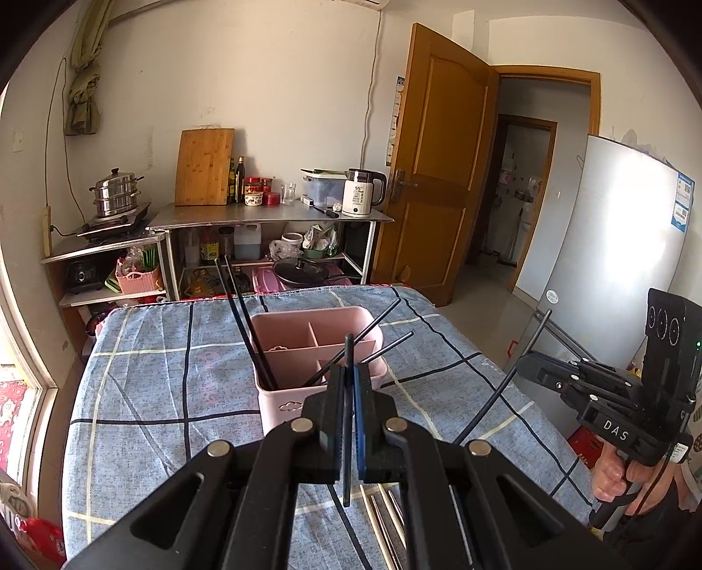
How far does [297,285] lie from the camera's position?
1.314 meters

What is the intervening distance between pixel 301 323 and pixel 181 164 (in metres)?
1.361

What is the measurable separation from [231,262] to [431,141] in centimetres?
133.5

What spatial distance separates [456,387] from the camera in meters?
0.421

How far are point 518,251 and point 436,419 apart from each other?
3992mm

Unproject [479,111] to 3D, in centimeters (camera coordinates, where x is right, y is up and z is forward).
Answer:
(85.7, 123.6, 126.8)

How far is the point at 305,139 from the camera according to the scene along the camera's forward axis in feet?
4.450

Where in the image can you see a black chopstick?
(348, 438)

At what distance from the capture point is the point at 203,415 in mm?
309

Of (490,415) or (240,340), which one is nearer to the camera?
(490,415)

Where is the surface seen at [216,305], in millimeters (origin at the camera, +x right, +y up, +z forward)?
(-275, -9, 523)

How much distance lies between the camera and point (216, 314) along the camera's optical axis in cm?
50.0

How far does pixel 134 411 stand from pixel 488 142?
6.970ft

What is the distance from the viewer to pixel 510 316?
2.140 m

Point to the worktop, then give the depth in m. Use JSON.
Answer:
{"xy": [145, 395], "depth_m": 0.301}

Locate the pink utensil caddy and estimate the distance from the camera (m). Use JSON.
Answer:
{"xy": [318, 350], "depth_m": 0.299}

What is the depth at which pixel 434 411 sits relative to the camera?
369mm

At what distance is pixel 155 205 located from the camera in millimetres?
1174

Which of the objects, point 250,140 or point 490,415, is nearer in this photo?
point 490,415

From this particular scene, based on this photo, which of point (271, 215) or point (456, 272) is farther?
point (456, 272)
